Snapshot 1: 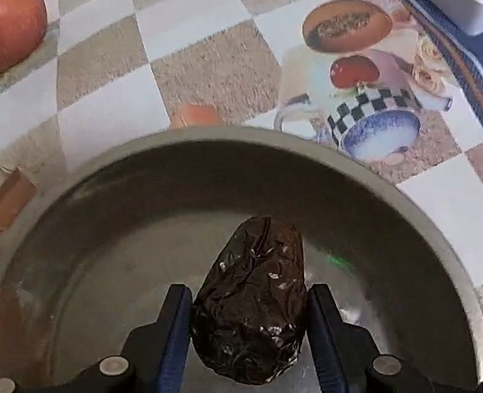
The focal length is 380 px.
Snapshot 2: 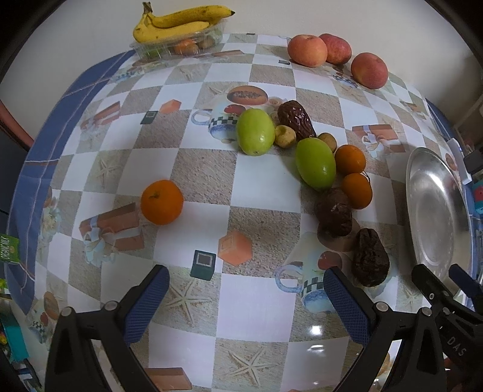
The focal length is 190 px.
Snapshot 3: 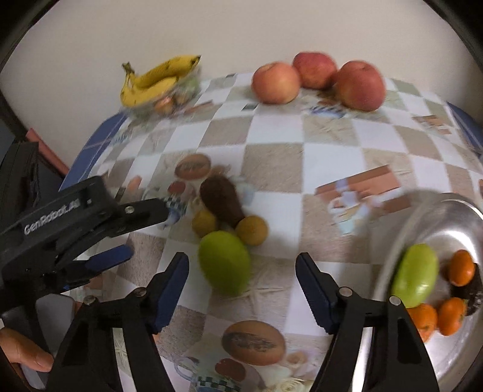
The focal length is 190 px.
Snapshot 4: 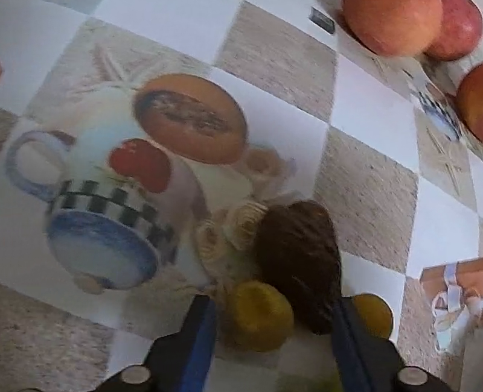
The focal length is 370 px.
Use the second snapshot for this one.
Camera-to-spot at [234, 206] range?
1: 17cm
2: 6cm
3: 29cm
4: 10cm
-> 1
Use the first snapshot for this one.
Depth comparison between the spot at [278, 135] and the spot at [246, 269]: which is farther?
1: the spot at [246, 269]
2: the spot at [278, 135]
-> 2
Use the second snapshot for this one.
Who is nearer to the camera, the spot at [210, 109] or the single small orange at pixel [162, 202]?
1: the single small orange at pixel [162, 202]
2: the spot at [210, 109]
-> 1
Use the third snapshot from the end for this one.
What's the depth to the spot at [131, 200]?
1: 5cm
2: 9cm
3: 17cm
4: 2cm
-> 3
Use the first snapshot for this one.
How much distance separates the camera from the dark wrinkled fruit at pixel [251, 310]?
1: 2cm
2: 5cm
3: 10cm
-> 3
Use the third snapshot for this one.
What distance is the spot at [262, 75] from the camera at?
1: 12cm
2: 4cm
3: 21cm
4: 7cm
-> 3
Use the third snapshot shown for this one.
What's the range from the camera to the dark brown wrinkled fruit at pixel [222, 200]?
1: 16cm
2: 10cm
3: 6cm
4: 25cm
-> 1
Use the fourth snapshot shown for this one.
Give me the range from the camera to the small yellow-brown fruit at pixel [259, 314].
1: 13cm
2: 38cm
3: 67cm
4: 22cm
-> 1
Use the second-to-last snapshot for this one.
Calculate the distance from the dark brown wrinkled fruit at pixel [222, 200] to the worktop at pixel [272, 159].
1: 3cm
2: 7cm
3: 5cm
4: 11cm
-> 2
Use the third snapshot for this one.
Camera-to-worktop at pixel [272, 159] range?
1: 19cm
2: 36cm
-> 1
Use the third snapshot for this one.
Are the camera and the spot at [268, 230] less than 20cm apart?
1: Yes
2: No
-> 1
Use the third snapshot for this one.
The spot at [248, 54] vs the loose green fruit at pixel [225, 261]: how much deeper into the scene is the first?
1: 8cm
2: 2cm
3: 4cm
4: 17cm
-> 4
